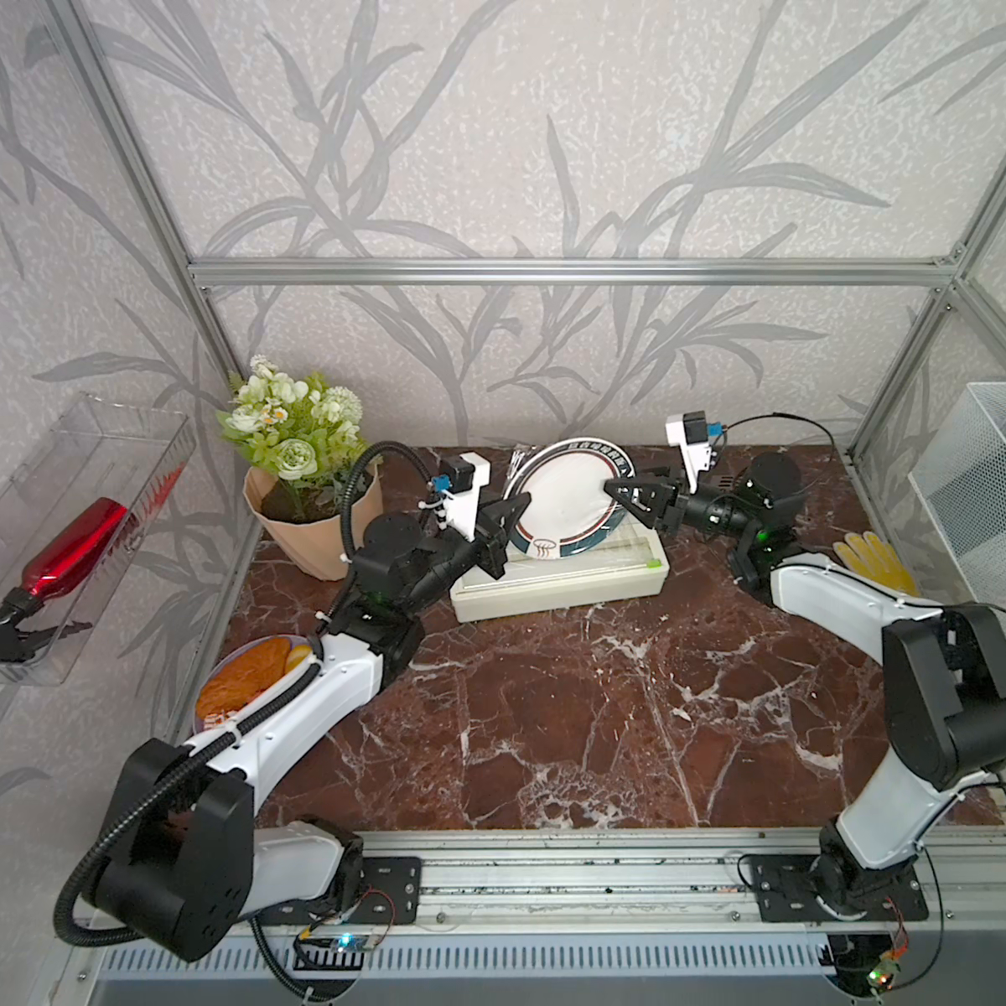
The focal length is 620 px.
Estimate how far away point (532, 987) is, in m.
0.695
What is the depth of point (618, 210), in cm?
91.6
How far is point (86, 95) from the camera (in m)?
0.759
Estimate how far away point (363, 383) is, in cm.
115.5
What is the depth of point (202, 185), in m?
0.878
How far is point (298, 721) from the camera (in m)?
0.497
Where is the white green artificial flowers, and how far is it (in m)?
(296, 429), 0.869 m
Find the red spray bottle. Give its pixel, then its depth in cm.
(7, 632), 59.6 cm
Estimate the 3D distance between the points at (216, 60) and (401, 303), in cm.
38.1
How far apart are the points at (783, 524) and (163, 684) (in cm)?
91.4
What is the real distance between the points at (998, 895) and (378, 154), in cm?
124.4
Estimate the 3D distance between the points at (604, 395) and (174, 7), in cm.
81.2
